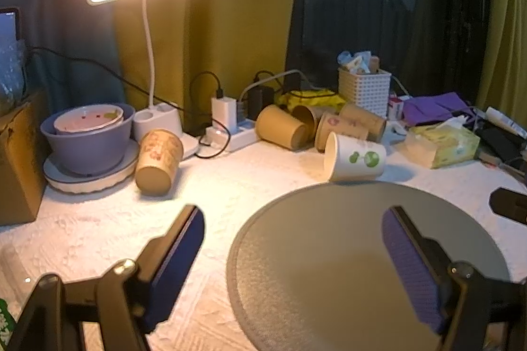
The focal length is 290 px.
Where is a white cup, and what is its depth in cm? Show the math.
Position in the image: (349, 157)
Edges: (350, 180), (358, 139)
Apparent size = √((358 − 350)² + (180 − 139)²) = 42 px
Actual size ≈ 5.9 cm
Distance from the camera = focal length × actual size ÷ apparent size = 290 × 5.9 ÷ 42 = 40.7 cm
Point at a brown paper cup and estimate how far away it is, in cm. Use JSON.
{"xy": [160, 157], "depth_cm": 35.8}
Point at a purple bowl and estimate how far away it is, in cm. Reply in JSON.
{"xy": [89, 153], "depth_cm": 33.4}
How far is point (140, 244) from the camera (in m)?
0.273
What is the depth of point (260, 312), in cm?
21.4
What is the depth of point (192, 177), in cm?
41.9
